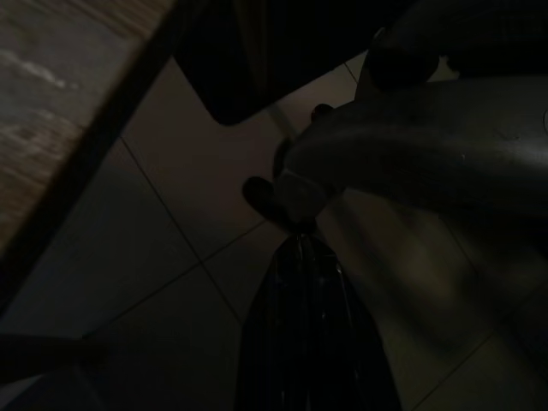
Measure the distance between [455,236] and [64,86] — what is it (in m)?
1.003

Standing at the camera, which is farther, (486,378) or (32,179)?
(486,378)

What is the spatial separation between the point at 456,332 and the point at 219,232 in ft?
2.239

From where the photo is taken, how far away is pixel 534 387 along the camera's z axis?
36.68 inches

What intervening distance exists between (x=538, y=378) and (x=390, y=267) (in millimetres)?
545

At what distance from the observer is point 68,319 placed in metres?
0.698

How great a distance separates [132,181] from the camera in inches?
29.77

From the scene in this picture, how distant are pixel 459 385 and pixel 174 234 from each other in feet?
2.720

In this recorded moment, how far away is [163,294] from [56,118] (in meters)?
0.677

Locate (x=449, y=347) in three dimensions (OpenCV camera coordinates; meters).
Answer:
(0.467, 0.367, 0.888)

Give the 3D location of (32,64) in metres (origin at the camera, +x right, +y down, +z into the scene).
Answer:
(-0.091, -0.055, 0.129)

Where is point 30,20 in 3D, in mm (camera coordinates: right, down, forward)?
(-95, -74, 132)

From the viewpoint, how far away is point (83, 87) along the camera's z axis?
0.425 ft

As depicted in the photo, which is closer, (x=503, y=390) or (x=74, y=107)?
(x=74, y=107)

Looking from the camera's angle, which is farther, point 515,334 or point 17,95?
point 515,334

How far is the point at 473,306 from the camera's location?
920 millimetres

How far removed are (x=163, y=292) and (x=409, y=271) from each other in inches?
24.25

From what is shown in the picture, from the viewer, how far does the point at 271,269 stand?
9.0cm

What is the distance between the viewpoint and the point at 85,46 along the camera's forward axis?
13.3cm

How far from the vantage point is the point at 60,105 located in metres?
0.126

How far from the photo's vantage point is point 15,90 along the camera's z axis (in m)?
0.125
